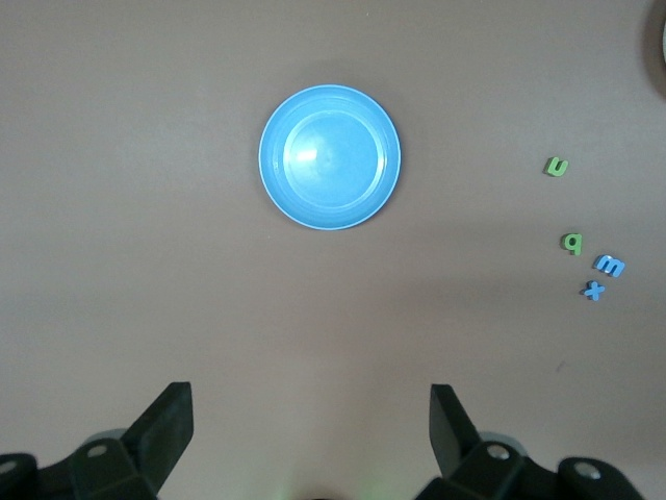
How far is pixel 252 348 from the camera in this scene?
0.646 meters

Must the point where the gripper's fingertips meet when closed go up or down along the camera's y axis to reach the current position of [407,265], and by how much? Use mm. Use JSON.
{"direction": "up", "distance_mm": 46}

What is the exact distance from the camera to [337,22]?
557mm

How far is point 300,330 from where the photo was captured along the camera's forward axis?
2.091ft

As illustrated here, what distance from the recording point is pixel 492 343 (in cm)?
62.9

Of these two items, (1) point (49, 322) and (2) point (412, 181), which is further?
(1) point (49, 322)

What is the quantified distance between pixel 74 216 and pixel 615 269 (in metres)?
0.825

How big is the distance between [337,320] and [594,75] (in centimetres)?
50.7

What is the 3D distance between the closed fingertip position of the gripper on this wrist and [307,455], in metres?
0.583

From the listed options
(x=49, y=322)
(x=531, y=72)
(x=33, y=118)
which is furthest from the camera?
(x=49, y=322)

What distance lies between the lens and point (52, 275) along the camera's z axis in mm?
636

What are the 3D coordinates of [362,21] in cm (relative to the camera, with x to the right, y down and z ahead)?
(3.6, -32.3, 55.6)

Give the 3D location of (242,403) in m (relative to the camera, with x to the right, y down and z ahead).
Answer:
(-0.154, 0.246, 0.663)

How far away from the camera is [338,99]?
22.16 inches

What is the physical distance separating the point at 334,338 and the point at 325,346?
0.021 metres

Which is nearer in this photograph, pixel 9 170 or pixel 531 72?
pixel 531 72

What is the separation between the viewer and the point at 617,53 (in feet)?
1.804

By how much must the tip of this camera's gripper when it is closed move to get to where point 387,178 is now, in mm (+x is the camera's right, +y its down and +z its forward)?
(83, -170, 411)

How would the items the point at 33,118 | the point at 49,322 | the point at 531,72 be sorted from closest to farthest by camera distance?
the point at 531,72, the point at 33,118, the point at 49,322

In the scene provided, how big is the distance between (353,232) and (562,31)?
39.8cm

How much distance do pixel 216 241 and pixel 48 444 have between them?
47.4cm

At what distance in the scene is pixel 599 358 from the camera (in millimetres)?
628

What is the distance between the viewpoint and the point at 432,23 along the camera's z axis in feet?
1.813

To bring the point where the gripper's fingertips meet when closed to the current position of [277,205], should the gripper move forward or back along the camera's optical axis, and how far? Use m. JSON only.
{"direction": "forward", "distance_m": 0.416}

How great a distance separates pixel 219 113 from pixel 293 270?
255 millimetres

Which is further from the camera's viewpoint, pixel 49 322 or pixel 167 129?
pixel 49 322

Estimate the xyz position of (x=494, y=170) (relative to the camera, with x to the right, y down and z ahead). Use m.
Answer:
(0.230, -0.122, 0.583)
